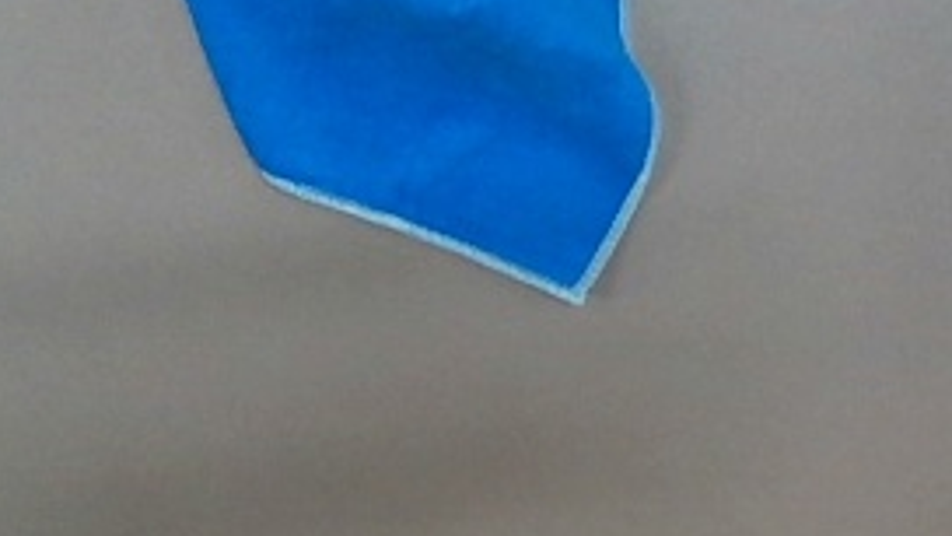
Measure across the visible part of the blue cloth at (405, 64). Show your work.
Real size ≈ 17.7 cm
Edge pixels: (214, 73), (626, 54)
Size in the image = √((626 - 214)² + (73 - 54)²) = 412 px
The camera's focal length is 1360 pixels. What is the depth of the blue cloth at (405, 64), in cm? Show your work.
Distance from the camera = focal length × real size / size in the image = 1360 × 17.7 / 412 = 58.4 cm
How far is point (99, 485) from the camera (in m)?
0.64
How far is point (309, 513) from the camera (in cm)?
64.2
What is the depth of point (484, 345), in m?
0.62
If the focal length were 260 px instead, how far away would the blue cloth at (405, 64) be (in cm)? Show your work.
Distance from the camera = focal length × real size / size in the image = 260 × 17.7 / 412 = 11.2 cm
